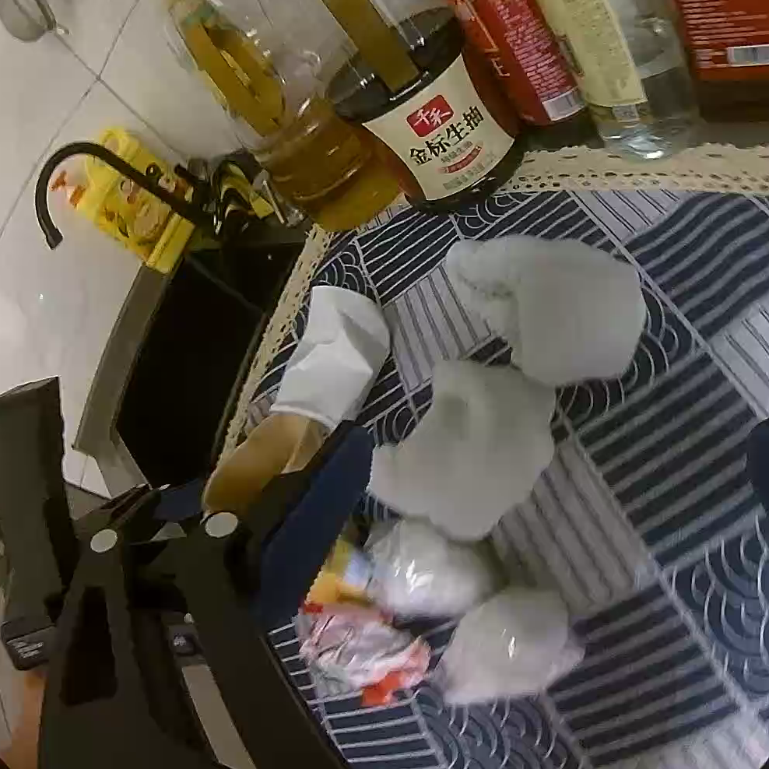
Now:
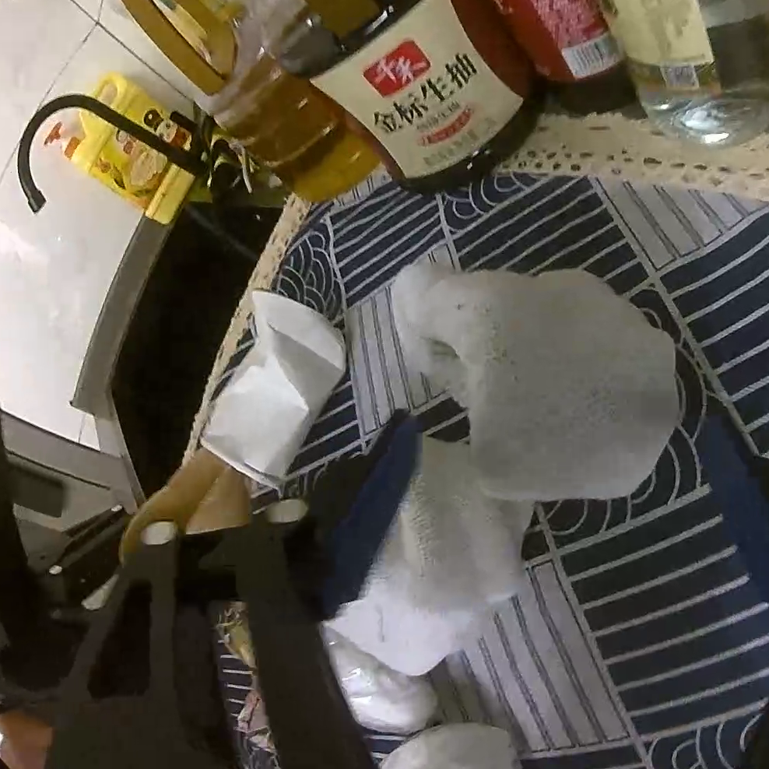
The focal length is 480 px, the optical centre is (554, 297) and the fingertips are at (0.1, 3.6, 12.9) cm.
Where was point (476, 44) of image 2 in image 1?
[482, 99]
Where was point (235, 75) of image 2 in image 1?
[283, 122]
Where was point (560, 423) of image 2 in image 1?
[580, 326]
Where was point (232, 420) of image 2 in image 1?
[303, 388]
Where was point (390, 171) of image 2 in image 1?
[411, 199]
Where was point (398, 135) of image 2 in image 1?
[427, 165]
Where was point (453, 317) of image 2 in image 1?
[509, 267]
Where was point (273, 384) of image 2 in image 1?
[341, 354]
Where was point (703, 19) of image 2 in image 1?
[638, 74]
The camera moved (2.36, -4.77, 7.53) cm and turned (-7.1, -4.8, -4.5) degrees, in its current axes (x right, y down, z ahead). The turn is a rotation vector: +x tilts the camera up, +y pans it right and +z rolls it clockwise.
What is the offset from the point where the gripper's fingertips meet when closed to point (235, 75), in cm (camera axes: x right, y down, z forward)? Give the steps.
In image 1: (283, 122)
Lens distortion: too large to triangulate
Depth by eye ≈ 20.6 cm
Right of the camera ≈ -18.1 cm
Down from the camera ≈ -12.6 cm
From the fingertips = (right, down, depth) − fingertips = (-18.1, -12.6, 20.6) − (0.1, 3.6, 12.9) = (-18.2, -16.2, 7.7) cm
Would the fingertips close on that exact spot? no
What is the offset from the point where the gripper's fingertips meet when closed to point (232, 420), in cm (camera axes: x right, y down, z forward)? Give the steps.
In image 1: (303, 388)
Lens distortion: too large to triangulate
Depth by eye ≈ 18.2 cm
Right of the camera ≈ -15.1 cm
Down from the camera ≈ 5.8 cm
From the fingertips = (right, down, depth) − fingertips = (-15.1, 5.8, 18.2) − (0.1, 3.6, 12.9) = (-15.2, 2.2, 5.3) cm
Would the fingertips close on that exact spot? no
